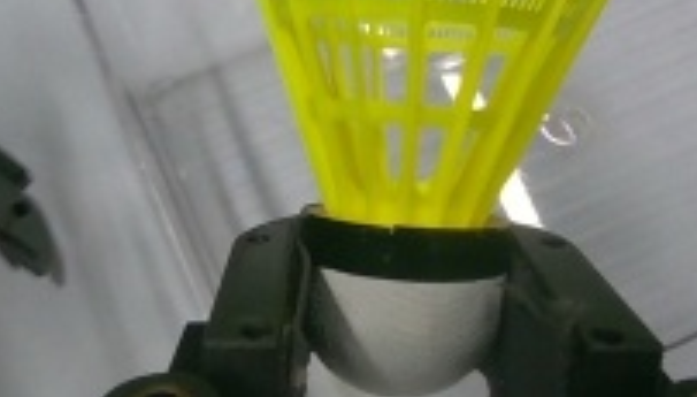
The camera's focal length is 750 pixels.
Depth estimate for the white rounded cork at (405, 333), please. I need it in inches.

Maybe 3.2 inches.

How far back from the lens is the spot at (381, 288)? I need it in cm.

Somewhere near 7.9 centimetres.

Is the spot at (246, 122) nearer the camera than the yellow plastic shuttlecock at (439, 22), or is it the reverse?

the yellow plastic shuttlecock at (439, 22)

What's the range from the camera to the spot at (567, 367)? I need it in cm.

It's 7.1 centimetres away.

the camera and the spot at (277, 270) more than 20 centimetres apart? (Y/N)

N.

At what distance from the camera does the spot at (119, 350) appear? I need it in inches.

Around 8.8 inches.

